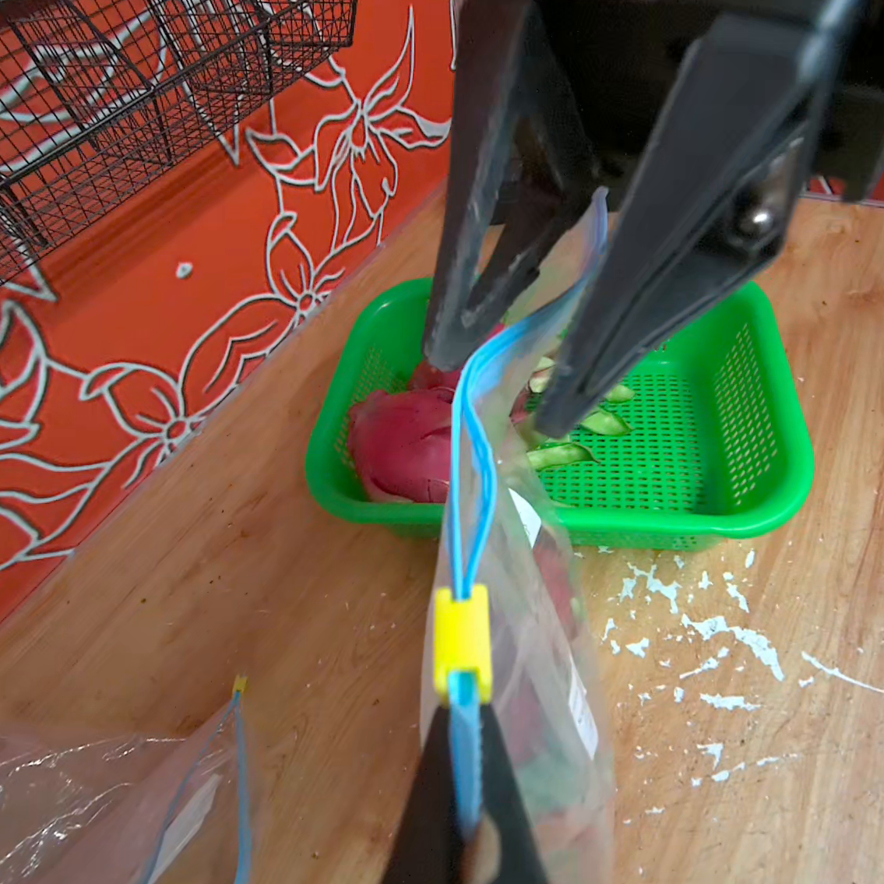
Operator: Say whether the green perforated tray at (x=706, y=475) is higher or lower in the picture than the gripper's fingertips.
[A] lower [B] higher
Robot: [B] higher
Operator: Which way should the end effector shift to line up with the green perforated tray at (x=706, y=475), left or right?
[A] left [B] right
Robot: [B] right
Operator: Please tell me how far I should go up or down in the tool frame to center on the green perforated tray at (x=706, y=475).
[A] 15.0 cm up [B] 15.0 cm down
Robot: [B] 15.0 cm down
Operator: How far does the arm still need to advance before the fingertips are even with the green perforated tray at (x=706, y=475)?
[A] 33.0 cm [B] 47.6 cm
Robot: [A] 33.0 cm
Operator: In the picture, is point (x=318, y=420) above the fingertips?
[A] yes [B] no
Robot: [A] yes
